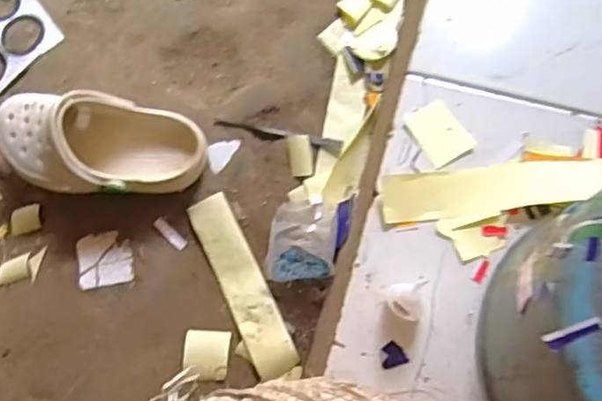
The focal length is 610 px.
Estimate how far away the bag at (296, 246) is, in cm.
63.5
